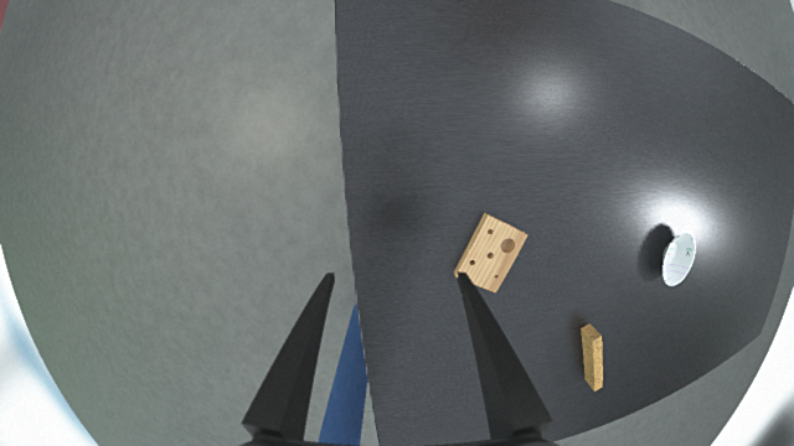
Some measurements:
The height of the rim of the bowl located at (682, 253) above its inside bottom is 2.1 cm.
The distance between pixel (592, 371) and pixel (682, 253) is 23.0 cm.
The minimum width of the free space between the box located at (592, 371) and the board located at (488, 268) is 16.0 cm.
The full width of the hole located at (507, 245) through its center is 1.6 cm.
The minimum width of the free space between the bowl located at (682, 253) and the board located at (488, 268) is 23.2 cm.
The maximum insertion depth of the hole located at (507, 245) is 0.9 cm.
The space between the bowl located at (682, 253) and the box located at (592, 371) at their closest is 13.0 cm.
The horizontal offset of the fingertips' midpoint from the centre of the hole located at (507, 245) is 11.9 cm.
